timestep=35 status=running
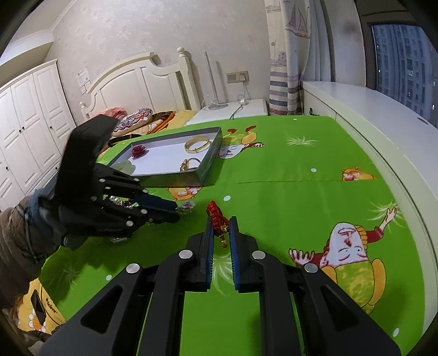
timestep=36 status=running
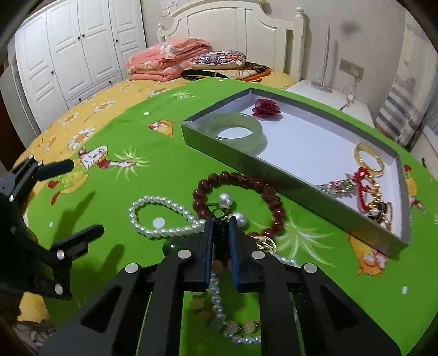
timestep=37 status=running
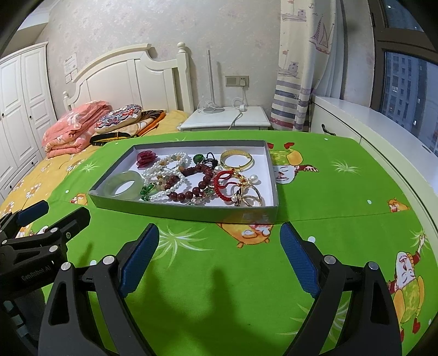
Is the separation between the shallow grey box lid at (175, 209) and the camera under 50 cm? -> yes
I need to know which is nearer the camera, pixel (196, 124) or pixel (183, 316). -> pixel (183, 316)
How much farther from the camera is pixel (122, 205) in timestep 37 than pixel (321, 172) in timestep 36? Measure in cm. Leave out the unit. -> 4.3
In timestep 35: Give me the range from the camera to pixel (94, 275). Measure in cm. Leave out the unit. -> 16.5
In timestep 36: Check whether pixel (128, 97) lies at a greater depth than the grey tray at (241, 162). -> yes
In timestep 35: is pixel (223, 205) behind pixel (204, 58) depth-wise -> no
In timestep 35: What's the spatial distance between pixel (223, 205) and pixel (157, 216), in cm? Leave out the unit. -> 8.9
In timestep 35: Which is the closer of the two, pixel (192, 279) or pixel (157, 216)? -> pixel (192, 279)
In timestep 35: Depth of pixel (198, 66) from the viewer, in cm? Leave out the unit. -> 111.3
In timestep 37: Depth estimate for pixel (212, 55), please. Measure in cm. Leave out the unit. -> 97.9
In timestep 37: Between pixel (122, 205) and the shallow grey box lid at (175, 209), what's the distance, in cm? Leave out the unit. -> 8.9
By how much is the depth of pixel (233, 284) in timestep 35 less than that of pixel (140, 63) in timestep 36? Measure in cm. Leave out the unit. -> 92.8
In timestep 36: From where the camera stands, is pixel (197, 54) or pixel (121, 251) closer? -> pixel (121, 251)
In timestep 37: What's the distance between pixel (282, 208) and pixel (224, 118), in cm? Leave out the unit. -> 84.8
